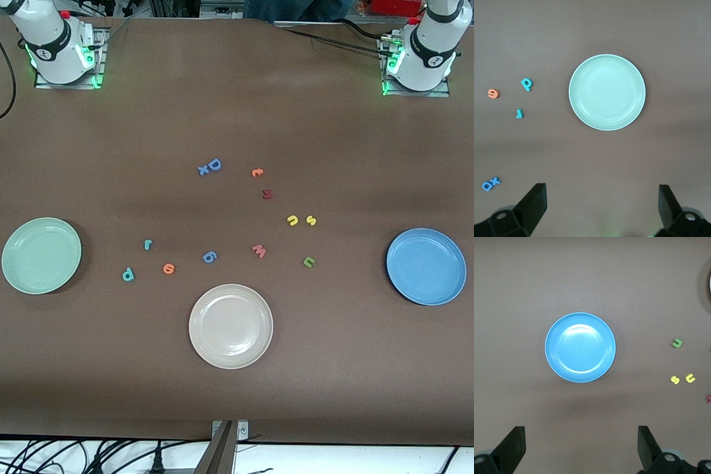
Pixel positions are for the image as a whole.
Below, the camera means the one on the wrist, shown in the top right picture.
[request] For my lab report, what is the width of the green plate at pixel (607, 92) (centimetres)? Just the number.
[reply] 19.9
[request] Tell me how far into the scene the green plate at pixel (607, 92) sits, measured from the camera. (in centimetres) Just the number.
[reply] 51.3
